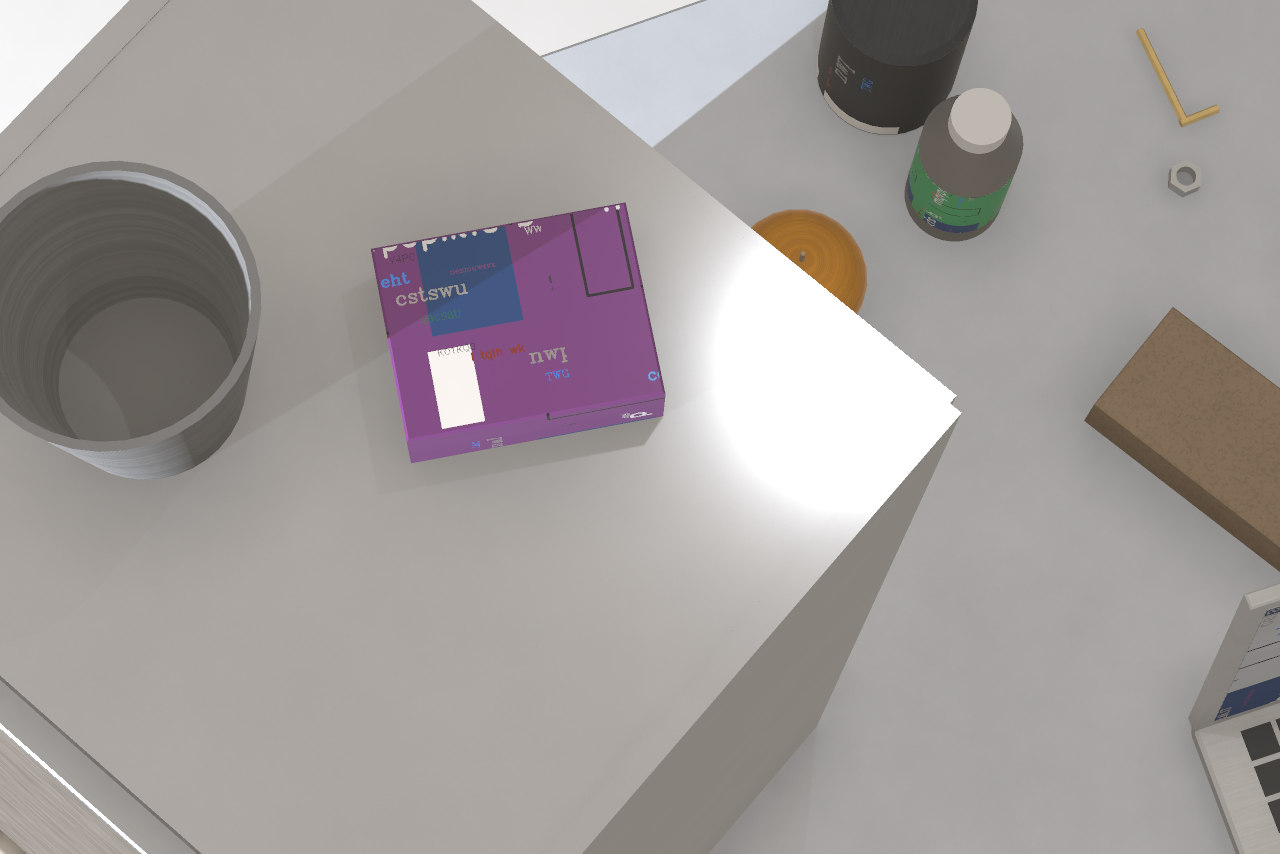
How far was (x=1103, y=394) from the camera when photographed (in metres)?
1.620

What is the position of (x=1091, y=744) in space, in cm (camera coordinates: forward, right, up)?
(161.0, 22.9, -16.1)

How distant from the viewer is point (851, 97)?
1651 millimetres

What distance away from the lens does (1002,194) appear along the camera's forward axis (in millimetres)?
1625

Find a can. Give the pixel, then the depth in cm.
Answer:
(891, 59), 158.6 cm

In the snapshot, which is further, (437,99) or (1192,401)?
(1192,401)

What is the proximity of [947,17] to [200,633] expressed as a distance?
72.2 cm

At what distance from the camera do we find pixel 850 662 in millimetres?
1618

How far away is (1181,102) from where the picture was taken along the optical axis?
5.571 ft

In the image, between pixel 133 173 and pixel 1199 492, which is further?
pixel 1199 492

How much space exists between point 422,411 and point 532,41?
5.359 feet

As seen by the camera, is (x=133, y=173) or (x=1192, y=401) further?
(x=1192, y=401)

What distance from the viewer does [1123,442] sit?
1.637m

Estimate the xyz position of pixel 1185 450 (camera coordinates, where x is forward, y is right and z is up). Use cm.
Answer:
(161.3, 27.8, -1.2)

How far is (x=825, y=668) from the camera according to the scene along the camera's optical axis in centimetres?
133.9

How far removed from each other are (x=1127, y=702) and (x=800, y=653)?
501 mm

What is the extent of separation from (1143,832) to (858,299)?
0.306 meters

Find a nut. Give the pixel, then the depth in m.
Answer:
[1189,170], 1.684 m

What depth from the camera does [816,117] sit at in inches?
66.61
